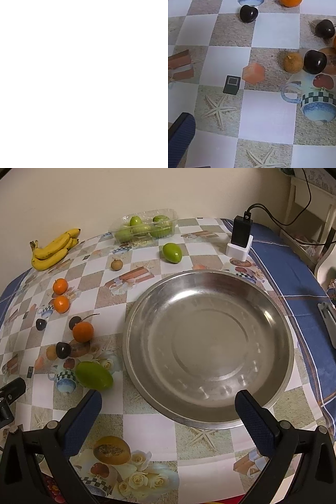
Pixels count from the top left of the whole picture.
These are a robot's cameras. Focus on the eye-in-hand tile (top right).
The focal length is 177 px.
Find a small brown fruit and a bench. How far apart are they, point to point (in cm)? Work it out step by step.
Small brown fruit: pixel (293, 63), depth ≈ 20.9 cm
Bench: pixel (270, 119), depth ≈ 20.5 cm
Difference in the image plane ≈ 7.3 cm
Depth difference = 20.9 - 20.5 = 0.4 cm
Total distance = √(difference in the image plane² + depth difference²) = √(7.3² + 0.4²) = 7.3 cm
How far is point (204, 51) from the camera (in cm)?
25.5
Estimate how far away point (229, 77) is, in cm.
23.3
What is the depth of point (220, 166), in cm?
18.5
